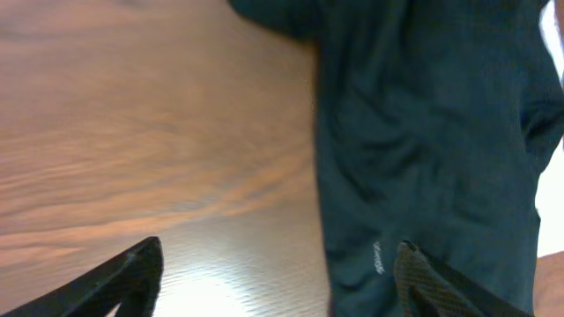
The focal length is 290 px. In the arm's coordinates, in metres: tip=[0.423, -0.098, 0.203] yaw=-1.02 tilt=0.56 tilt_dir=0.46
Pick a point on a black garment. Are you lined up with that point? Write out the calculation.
Black garment: at (439, 132)
Where the gripper would land: (269, 215)
Gap right in the image ≈ 0.177 m
Gap up in the image ≈ 0.087 m
Image right, in the arm's axes = (cos(yaw), sin(yaw)) = (cos(-1.02), sin(-1.02)) = (0.523, -0.852)
Image up, in the arm's axes = (-sin(yaw), cos(yaw)) = (0.852, 0.523)
Move = gap right × image right + gap up × image up = 0.177 × (0.523, -0.852) + 0.087 × (0.852, 0.523) = (0.167, -0.105) m
Target = tip + move = (0.423, -0.098) + (0.167, -0.105) = (0.590, -0.203) m
Length of the move = √(0.167² + (-0.105)²) = 0.197 m
Lined up (within 0.02 m)? 0.197 ≥ 0.02, so no
